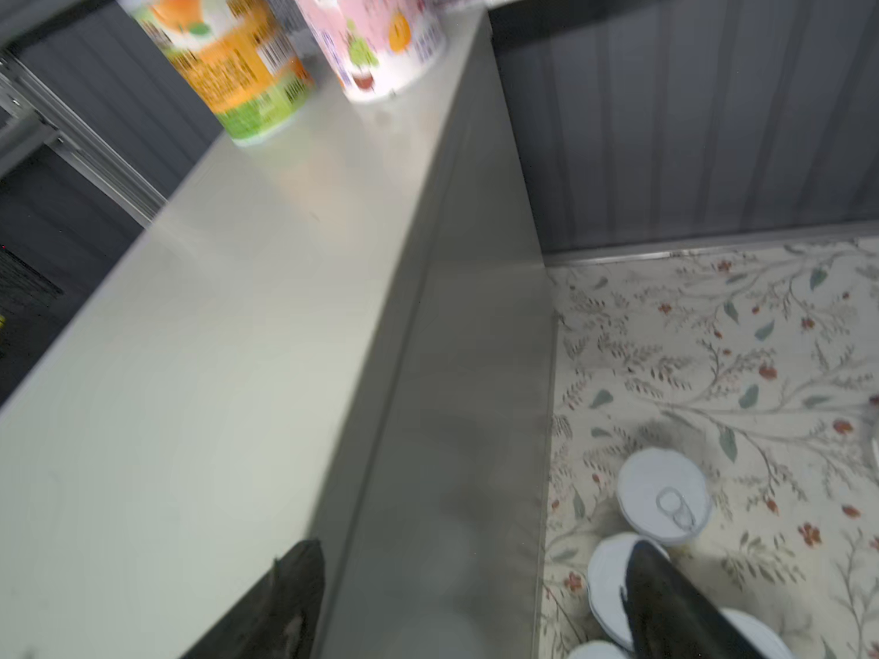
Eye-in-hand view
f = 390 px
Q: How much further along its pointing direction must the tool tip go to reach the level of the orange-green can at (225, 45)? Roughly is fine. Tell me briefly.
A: Estimated 22 cm.
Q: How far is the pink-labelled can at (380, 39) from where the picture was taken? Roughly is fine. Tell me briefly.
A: 22 cm or so.
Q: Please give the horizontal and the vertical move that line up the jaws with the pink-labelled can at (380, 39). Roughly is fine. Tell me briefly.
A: Approximately 5 cm left and 13 cm up.
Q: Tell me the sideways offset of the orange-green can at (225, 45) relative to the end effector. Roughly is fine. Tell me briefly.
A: It's 15 cm left.
